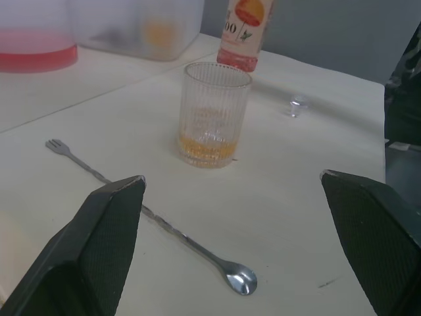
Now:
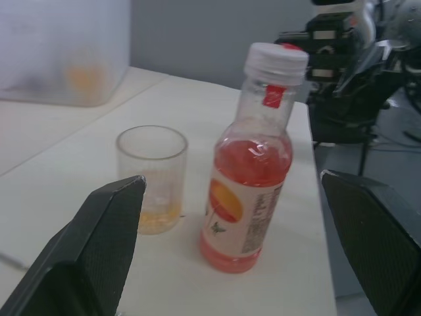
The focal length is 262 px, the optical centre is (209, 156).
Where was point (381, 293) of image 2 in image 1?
on the gripper
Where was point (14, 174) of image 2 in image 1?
[90, 105]
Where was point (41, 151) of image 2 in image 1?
[114, 90]
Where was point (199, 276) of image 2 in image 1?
[244, 212]
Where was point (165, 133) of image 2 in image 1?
[230, 73]
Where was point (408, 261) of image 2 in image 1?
on the gripper
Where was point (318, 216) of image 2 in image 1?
hidden
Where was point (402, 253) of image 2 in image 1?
on the gripper
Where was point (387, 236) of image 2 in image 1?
on the gripper
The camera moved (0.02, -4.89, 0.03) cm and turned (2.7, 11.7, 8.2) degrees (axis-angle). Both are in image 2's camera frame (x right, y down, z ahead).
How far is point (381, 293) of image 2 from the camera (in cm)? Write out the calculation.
In image 1: it moves with the camera, so can't triangulate
Estimated depth ≈ 6.7 cm
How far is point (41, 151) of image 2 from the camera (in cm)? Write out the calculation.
In image 1: (114, 90)
Lens distortion: small
Without the rotation = (114, 90) rotated by (-2.7, -11.7, -8.2) degrees = (40, 116)
Parallax in y = 116 - 151 = -35 px
Pixels from centre = 116 - 156 = -40 px
Depth = (focal length · move down - pixels from centre · move ahead) / parallax = (262 · (-4.89) - (-40) · 0.03) / (-35) = (-1281.18 - (-1.2)) / (-35) = -1279.98 / (-35) = 36.6 cm
